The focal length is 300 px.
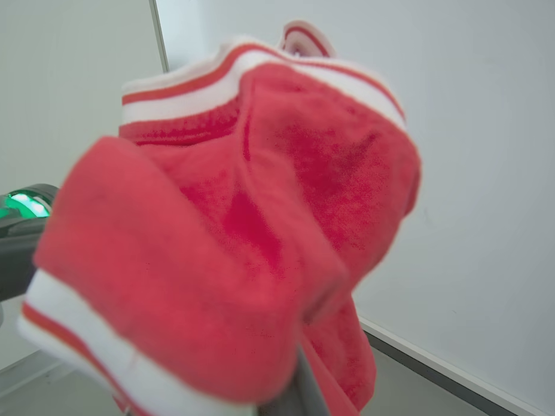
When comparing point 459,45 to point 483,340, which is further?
point 483,340

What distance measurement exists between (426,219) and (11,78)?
0.78 m

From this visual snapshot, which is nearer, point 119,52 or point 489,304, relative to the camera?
point 489,304

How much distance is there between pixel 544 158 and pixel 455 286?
0.23 m

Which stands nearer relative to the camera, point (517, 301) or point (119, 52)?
point (517, 301)

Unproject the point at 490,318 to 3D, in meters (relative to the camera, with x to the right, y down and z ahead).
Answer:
(0.331, 0.173, 0.479)

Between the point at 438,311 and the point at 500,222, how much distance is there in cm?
19.4

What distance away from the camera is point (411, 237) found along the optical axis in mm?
535

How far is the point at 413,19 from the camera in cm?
42.9

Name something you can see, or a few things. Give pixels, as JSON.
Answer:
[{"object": "cloth", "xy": [224, 234]}]

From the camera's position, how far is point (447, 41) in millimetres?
413

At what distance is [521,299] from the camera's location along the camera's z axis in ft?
1.46

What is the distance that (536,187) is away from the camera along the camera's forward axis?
1.300 feet

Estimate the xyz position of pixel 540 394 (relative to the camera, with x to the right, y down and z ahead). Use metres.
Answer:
(0.399, 0.280, 0.449)

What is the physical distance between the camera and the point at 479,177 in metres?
0.43

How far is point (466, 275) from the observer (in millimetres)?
488

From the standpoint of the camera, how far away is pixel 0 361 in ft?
1.70

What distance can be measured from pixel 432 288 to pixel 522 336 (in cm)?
13.4
